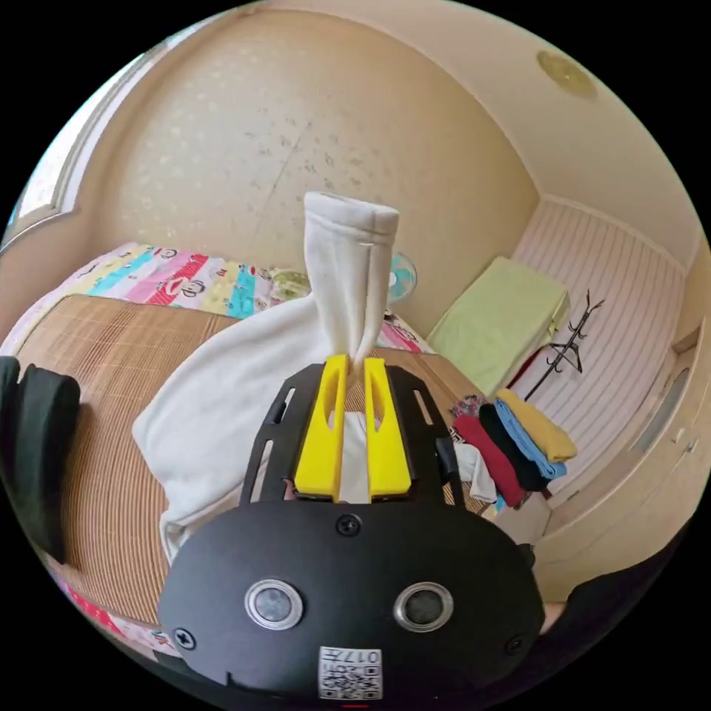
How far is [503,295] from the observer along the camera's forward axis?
6.099 feet

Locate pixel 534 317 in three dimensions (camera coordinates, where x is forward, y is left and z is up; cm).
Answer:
(160.8, -172.9, 45.3)

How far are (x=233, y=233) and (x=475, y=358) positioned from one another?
93.96 inches

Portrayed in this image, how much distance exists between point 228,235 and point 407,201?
4.631 ft

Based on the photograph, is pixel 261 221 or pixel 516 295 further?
pixel 516 295

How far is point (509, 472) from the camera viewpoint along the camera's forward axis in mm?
514

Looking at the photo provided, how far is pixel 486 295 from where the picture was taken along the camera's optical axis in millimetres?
1995

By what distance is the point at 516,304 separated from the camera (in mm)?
1749

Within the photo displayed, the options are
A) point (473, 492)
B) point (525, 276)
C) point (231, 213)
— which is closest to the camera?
point (473, 492)

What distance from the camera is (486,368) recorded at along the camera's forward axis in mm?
1869

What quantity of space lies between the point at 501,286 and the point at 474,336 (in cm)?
66.4

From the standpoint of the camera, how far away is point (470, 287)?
7.038ft

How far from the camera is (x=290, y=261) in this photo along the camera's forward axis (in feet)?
4.571

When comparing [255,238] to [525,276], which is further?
[525,276]

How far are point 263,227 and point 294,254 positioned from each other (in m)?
0.308

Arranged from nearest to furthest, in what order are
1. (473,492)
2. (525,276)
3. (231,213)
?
(473,492) < (231,213) < (525,276)

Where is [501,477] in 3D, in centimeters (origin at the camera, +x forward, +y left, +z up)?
(52.4, -46.2, -37.1)

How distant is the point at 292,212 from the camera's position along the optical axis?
1195 mm

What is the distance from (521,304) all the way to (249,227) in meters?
2.514

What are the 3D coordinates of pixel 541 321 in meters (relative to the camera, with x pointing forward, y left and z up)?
(1.551, -1.778, 0.410)

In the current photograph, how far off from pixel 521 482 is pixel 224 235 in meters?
2.013

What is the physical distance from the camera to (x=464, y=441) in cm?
63.9

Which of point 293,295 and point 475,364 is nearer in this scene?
point 293,295
